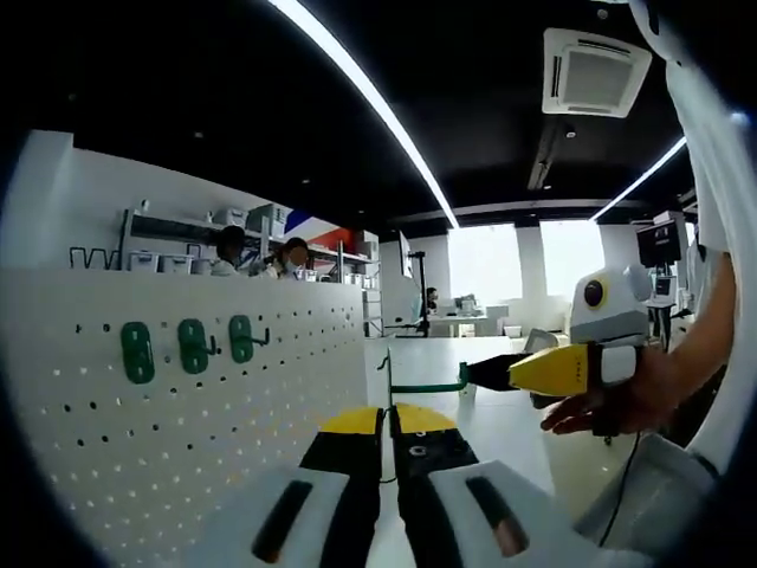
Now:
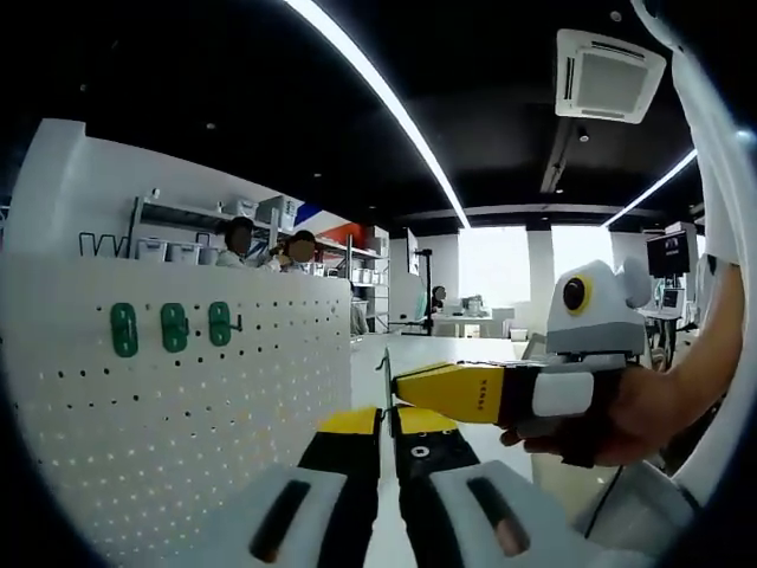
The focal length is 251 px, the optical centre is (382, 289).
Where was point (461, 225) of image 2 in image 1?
[451, 225]
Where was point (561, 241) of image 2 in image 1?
[550, 237]
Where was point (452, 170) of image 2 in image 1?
[440, 171]
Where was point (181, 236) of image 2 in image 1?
[172, 247]
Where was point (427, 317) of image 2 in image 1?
[423, 319]
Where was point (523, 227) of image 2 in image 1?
[512, 225]
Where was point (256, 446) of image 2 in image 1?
[282, 463]
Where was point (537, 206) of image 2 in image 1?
[526, 203]
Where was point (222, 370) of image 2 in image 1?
[246, 389]
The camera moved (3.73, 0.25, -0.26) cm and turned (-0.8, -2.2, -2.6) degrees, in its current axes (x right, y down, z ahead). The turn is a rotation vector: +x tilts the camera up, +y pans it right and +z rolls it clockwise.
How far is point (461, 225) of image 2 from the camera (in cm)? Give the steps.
Match in image 1: (451, 225)
Lens distortion: small
Without the rotation = (451, 225) rotated by (0.8, 2.2, 2.6) degrees = (465, 224)
Disparity in x = 465 - 461 = 4 px, too small to triangulate
Depth ~ 543.5 cm
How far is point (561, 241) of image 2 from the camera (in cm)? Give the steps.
Match in image 1: (550, 237)
Lens distortion: too large to triangulate
Depth ~ 470.5 cm
